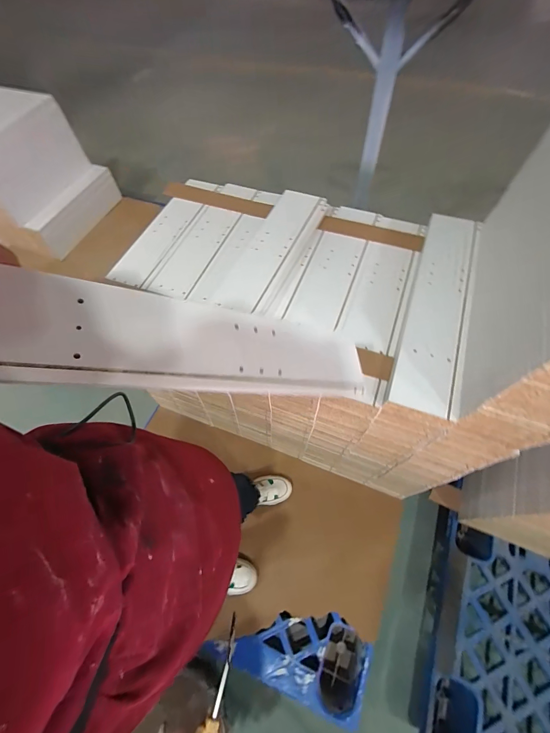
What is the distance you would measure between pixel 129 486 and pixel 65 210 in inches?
67.45

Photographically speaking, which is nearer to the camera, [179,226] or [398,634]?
[179,226]

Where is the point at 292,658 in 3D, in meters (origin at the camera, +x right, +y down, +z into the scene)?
(0.051, 0.830, 0.910)

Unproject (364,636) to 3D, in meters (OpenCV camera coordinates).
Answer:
(0.252, 0.758, 0.901)

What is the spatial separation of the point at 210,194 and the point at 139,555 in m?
0.945

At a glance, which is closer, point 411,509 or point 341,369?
point 341,369

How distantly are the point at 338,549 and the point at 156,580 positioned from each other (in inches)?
32.02

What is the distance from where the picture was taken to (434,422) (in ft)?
1.956

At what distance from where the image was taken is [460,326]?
656mm

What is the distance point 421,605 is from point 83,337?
4.153 feet

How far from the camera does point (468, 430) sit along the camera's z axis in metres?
0.578

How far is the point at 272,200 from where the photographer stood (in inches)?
35.85

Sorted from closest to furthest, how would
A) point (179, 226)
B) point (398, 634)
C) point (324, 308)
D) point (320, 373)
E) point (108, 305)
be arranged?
point (108, 305)
point (320, 373)
point (324, 308)
point (179, 226)
point (398, 634)

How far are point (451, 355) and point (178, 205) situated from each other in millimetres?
813

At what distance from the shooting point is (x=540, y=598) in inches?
36.58

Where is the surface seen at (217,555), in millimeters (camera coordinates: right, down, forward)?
(-77, 253, 428)

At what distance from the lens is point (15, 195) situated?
4.628ft

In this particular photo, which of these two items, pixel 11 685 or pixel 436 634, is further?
pixel 436 634

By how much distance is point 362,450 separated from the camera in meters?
0.866

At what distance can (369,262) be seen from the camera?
0.803 m

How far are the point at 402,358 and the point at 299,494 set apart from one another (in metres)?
0.671

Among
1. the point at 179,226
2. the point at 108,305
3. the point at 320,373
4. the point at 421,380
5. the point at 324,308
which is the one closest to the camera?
the point at 108,305

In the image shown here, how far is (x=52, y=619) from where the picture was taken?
162mm
